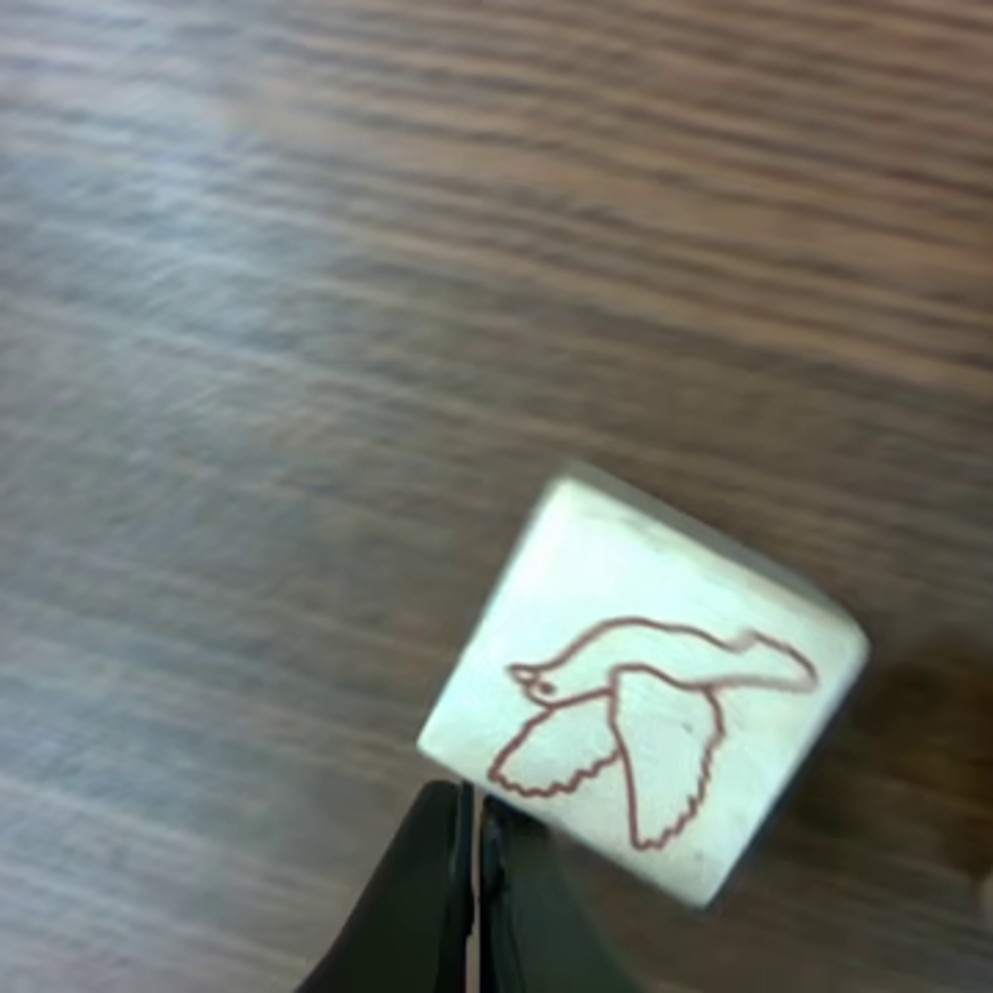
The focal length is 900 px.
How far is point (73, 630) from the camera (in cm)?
12.1
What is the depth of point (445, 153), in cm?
10.7
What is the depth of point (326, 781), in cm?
11.8
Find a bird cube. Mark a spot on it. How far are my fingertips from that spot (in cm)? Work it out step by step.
Where the fingertips would meet: at (472, 822), depth ≈ 9.5 cm
Bird cube: at (652, 679), depth ≈ 7.8 cm
Forward = object depth − fingertip depth = 7.8 − 9.5 = -1.7 cm
Right of the fingertips ≈ 1.6 cm
Down from the fingertips ≈ -1.9 cm
Straight-line distance = √(forward² + right² + down²) = √((-1.7)² + 1.6² + (-1.9)²) = 3.0 cm
